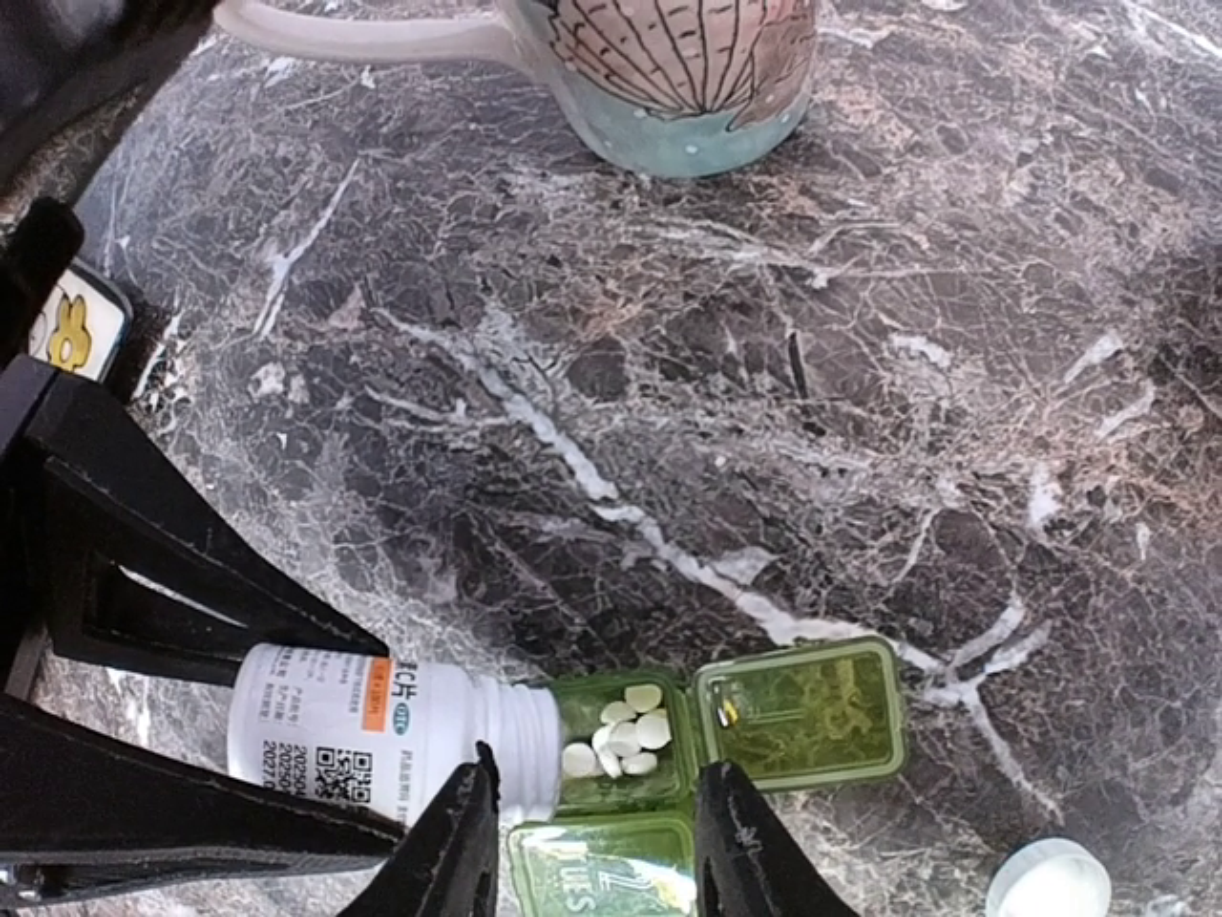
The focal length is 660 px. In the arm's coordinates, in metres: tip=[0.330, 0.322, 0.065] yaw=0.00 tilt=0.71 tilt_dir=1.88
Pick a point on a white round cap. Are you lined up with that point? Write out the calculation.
White round cap: at (1054, 877)
Going straight down, the gripper lands at: (638, 747)
Error right in the image: about 0.096 m
Error up in the image: about -0.040 m
Image right, in the arm's axes = (cos(yaw), sin(yaw)) = (cos(0.00), sin(0.00)) = (1.000, 0.000)
Image up, in the arm's axes = (-sin(yaw), cos(yaw)) = (0.000, 1.000)
Move = error right * image right + error up * image up = 0.096 * (1.000, 0.000) + (-0.040) * (0.000, 1.000) = (0.096, -0.040) m
Goal = tip + move = (0.330, 0.322) + (0.096, -0.040) = (0.426, 0.282) m
Distance to move = sqrt(0.096^2 + (-0.040)^2) = 0.104 m
Lined up (within 0.02 m)? 0.104 >= 0.02, so no
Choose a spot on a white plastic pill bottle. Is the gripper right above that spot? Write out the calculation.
White plastic pill bottle: at (333, 726)
Going straight down, the gripper lands at: (638, 747)
Error right in the image: about -0.038 m
Error up in the image: about 0.010 m
Image right, in the arm's axes = (cos(yaw), sin(yaw)) = (cos(0.00), sin(0.00)) = (1.000, 0.000)
Image up, in the arm's axes = (-sin(yaw), cos(yaw)) = (0.000, 1.000)
Move = error right * image right + error up * image up = -0.038 * (1.000, 0.000) + 0.010 * (0.000, 1.000) = (-0.038, 0.010) m
Goal = tip + move = (0.330, 0.322) + (-0.038, 0.010) = (0.292, 0.332) m
Distance to move = sqrt((-0.038)^2 + 0.010^2) = 0.039 m
Lined up (within 0.02 m)? 0.039 >= 0.02, so no
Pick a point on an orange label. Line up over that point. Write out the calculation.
Orange label: at (379, 673)
Going straight down, the gripper lands at: (638, 747)
Error right in the image: about -0.036 m
Error up in the image: about 0.018 m
Image right, in the arm's axes = (cos(yaw), sin(yaw)) = (cos(0.00), sin(0.00)) = (1.000, 0.000)
Image up, in the arm's axes = (-sin(yaw), cos(yaw)) = (0.000, 1.000)
Move = error right * image right + error up * image up = -0.036 * (1.000, 0.000) + 0.018 * (0.000, 1.000) = (-0.036, 0.018) m
Goal = tip + move = (0.330, 0.322) + (-0.036, 0.018) = (0.294, 0.340) m
Distance to move = sqrt((-0.036)^2 + 0.018^2) = 0.040 m
Already lined up (within 0.02 m)? 0.040 >= 0.02, so no
